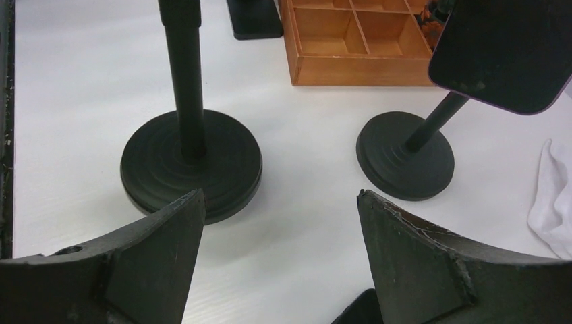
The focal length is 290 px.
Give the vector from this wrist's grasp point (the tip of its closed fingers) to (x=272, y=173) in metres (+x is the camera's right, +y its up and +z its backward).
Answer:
(-0.011, 0.005, -0.159)

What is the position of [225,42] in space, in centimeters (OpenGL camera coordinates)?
(-8.0, 16.3, -39.3)

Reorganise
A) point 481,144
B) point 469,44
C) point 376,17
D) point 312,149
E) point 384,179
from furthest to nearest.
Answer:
point 376,17
point 481,144
point 312,149
point 384,179
point 469,44

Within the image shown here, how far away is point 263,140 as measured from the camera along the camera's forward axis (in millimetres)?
327

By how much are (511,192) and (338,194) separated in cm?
20.7

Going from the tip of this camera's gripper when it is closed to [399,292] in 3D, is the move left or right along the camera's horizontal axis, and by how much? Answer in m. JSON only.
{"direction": "right", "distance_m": 0.040}

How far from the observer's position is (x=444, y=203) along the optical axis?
0.317 m

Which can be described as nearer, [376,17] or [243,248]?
[243,248]

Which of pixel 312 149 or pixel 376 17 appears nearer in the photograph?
pixel 312 149

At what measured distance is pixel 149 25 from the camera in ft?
1.286

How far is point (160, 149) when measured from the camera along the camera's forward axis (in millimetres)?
236

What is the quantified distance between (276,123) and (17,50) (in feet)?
1.060

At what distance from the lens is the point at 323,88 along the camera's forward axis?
0.375 meters

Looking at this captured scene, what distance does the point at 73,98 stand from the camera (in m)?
0.324

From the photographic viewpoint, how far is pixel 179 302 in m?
0.112

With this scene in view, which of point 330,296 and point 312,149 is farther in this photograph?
point 312,149

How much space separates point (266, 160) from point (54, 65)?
0.279 metres

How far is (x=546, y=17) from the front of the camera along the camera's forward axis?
14.9 centimetres

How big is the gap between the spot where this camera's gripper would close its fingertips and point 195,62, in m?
0.101

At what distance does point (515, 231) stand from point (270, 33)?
1.249 ft

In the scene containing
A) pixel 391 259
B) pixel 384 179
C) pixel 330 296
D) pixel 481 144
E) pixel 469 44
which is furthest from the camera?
pixel 481 144

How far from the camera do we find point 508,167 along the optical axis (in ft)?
1.150

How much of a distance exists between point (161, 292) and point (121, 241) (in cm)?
2.6

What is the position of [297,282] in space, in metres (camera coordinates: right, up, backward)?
(0.012, -0.107, -0.261)

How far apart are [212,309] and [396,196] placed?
21.1 cm

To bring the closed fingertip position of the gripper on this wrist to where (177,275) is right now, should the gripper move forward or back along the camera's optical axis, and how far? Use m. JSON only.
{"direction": "back", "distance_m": 0.040}

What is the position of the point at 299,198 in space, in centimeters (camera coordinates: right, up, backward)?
(1.5, -3.6, -30.0)
